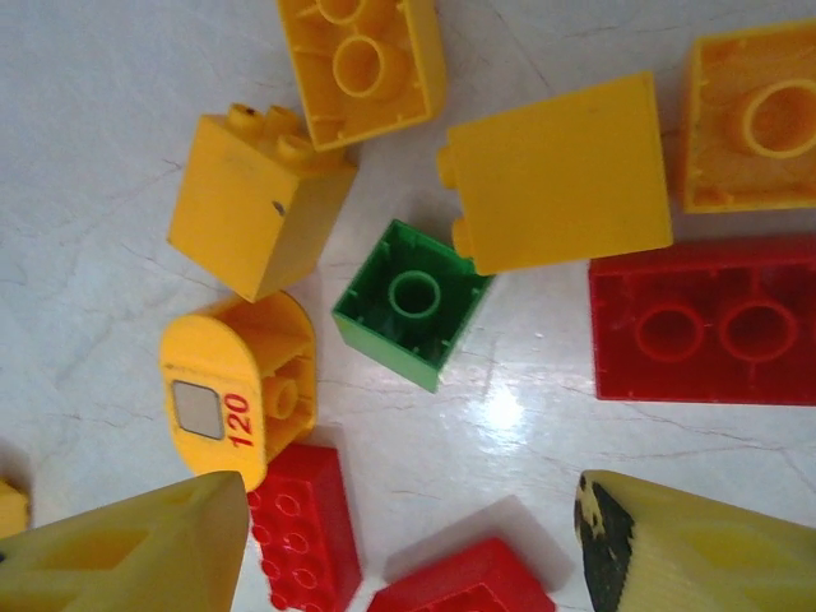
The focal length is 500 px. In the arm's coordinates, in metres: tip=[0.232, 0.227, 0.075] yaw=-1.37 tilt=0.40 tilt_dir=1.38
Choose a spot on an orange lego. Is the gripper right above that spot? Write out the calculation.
Orange lego: at (749, 124)
Going straight down, the gripper lands at: (488, 363)
Offset right in the image ≈ 0.051 m
Offset up in the image ≈ 0.065 m
Image right, in the arm's axes = (cos(yaw), sin(yaw)) = (cos(-1.37), sin(-1.37)) = (0.199, -0.980)
Image up, in the arm's axes = (-sin(yaw), cos(yaw)) = (0.980, 0.199)
Move = offset right × image right + offset up × image up = 0.051 × (0.199, -0.980) + 0.065 × (0.980, 0.199) = (0.074, -0.037) m
New position = tip + move = (0.232, 0.227) + (0.074, -0.037) = (0.306, 0.190) m
Length of the move = √(0.074² + (-0.037)²) = 0.083 m
Lined up (within 0.02 m)? 0.083 ≥ 0.02, so no
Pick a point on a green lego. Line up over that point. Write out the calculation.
Green lego: at (415, 293)
Going straight down, the gripper lands at: (488, 363)
Offset right in the image ≈ -0.017 m
Offset up in the image ≈ 0.025 m
Image right, in the arm's axes = (cos(yaw), sin(yaw)) = (cos(-1.37), sin(-1.37)) = (0.199, -0.980)
Image up, in the arm's axes = (-sin(yaw), cos(yaw)) = (0.980, 0.199)
Move = offset right × image right + offset up × image up = -0.017 × (0.199, -0.980) + 0.025 × (0.980, 0.199) = (0.021, 0.022) m
New position = tip + move = (0.232, 0.227) + (0.021, 0.022) = (0.253, 0.249) m
Length of the move = √(0.021² + 0.022²) = 0.030 m
Lined up before moving (within 0.02 m)? 0.030 ≥ 0.02, so no
